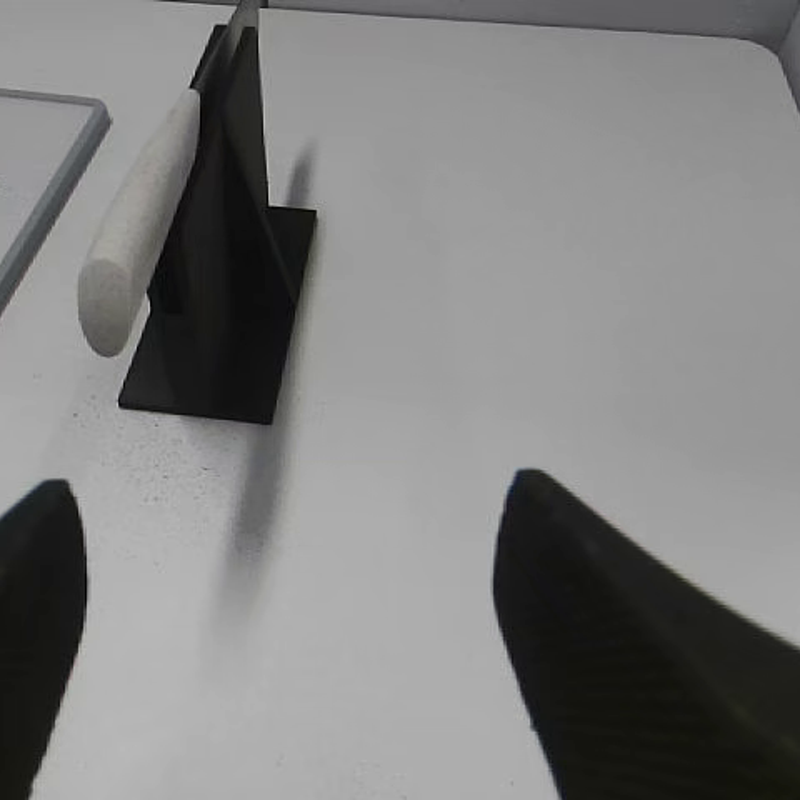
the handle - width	2.1 cm.
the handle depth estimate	27.3 cm.
